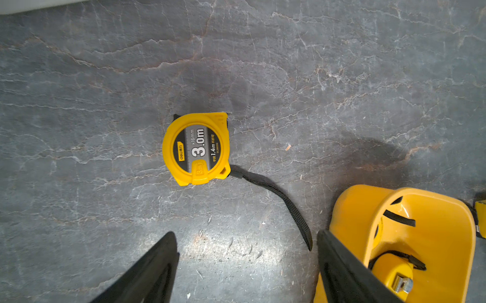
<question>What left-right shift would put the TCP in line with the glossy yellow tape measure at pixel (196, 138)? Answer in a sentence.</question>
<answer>The left-right offset of the glossy yellow tape measure at pixel (196, 138) with respect to the end effector is 4.2 cm to the left.</answer>
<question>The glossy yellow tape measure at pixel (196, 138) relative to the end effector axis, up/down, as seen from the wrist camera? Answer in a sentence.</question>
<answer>In the end effector's frame, the glossy yellow tape measure at pixel (196, 138)'s up/down displacement from the approach line is 2.8 cm up.</answer>
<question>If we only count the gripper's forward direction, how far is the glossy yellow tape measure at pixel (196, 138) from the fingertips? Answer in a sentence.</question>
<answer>Ignoring sideways offset, the glossy yellow tape measure at pixel (196, 138) is ahead of the fingertips along the tool axis by 7.2 cm.</answer>
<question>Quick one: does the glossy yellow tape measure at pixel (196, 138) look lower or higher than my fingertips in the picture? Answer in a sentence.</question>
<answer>The glossy yellow tape measure at pixel (196, 138) is higher in the picture.</answer>
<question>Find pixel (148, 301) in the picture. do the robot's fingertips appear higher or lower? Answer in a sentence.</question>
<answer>The robot's fingertips are higher in the picture.</answer>
